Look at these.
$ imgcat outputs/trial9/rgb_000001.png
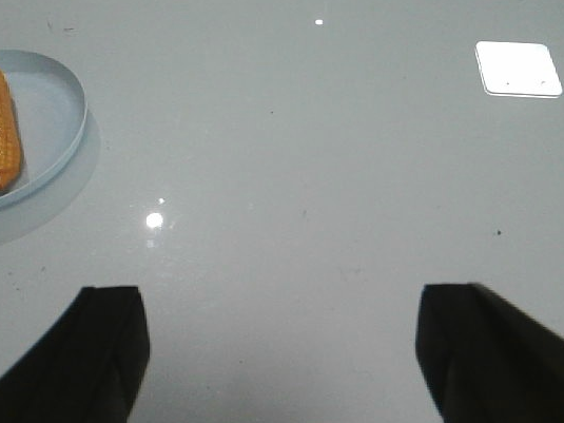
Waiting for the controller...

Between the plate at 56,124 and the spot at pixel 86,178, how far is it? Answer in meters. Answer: It's about 0.072 meters.
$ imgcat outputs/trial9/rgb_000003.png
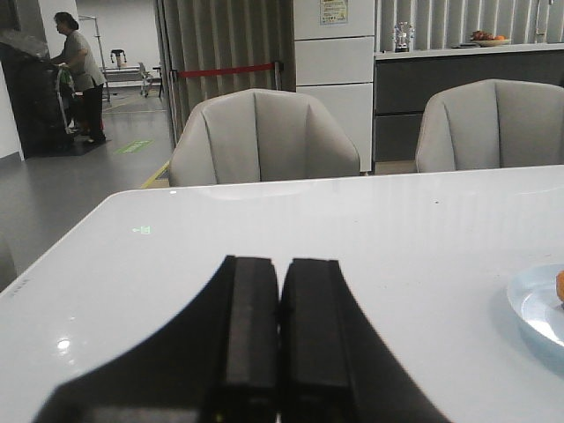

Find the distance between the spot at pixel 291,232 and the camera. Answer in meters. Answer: I'd say 0.653 meters.
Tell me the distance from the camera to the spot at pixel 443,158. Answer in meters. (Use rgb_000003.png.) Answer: 1.035 meters from the camera.
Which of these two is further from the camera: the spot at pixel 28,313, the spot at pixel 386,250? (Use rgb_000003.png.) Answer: Probably the spot at pixel 386,250.
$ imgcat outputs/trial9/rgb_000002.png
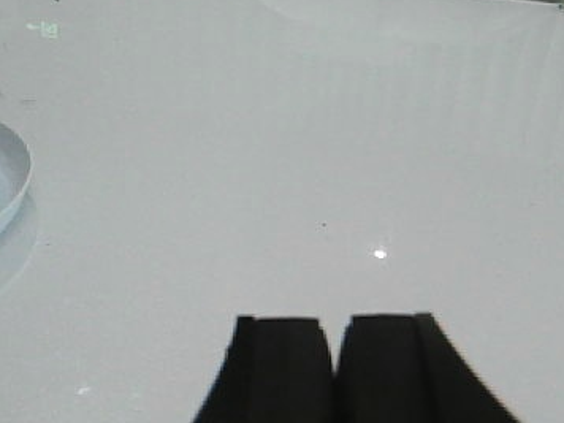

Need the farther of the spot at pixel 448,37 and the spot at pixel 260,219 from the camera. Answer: The spot at pixel 448,37 is more distant.
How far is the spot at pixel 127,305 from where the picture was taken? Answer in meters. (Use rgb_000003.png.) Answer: Around 0.490 meters.
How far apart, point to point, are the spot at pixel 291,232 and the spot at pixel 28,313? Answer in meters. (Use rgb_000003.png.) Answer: 0.349 meters
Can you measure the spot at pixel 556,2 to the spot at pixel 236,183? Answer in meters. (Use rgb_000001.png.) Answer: roughly 0.424 meters
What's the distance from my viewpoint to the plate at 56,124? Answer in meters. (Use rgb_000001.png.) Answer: 0.465 meters, roughly.
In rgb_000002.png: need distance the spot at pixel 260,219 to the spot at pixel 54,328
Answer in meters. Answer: Somewhere around 0.133 meters.
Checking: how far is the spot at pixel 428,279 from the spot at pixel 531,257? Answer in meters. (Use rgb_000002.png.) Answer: Estimated: 0.068 meters.
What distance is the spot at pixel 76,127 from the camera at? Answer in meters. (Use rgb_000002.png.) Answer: That's 0.532 meters.
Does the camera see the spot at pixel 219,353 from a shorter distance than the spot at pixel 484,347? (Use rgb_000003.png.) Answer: Yep.
